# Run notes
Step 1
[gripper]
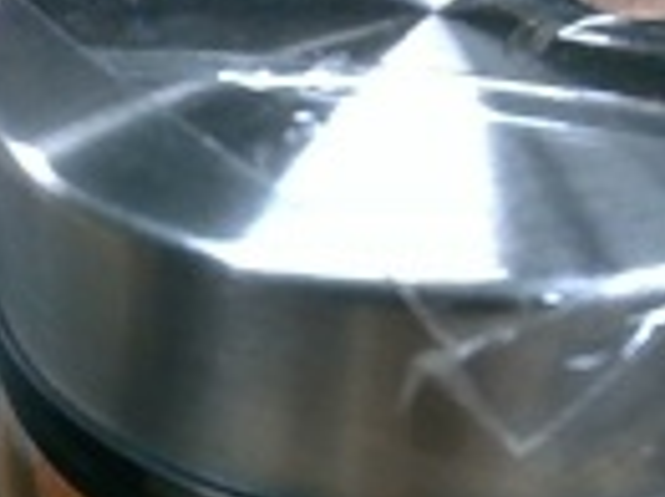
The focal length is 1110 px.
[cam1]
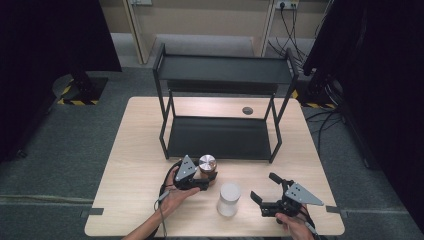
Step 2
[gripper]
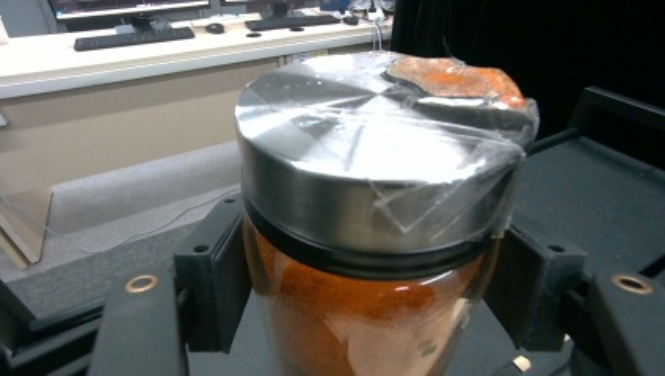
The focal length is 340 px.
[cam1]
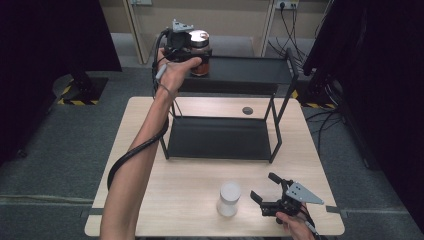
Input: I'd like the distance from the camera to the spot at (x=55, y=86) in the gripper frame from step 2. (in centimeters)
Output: 109.8
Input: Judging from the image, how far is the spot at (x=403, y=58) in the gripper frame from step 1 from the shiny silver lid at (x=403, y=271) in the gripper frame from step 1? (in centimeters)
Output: 2.1
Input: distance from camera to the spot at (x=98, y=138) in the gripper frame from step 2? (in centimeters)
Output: 123.1
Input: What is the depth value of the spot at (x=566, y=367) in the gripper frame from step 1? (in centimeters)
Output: 5.5
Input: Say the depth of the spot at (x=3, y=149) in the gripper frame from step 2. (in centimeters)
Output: 110.7
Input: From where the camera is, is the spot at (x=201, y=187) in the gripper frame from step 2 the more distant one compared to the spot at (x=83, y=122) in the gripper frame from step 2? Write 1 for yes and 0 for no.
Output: 1
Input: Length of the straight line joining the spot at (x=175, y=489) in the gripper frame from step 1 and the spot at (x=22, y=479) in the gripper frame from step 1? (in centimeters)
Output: 1.6
